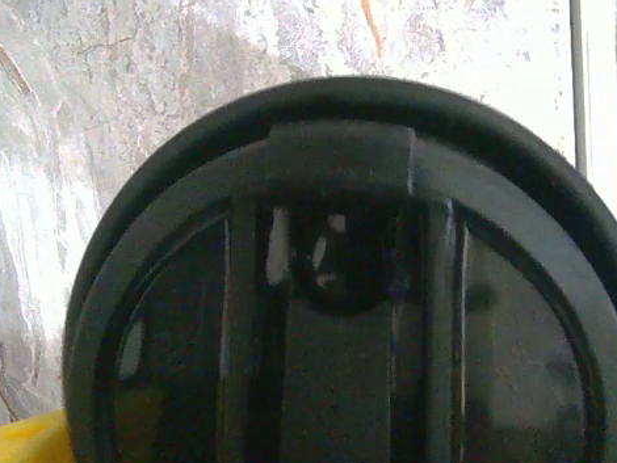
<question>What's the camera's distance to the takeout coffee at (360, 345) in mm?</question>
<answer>66</answer>
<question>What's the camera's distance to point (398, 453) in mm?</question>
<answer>66</answer>
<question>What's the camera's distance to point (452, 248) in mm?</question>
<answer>64</answer>
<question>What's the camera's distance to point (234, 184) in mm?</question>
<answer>68</answer>
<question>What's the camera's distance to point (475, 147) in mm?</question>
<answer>70</answer>
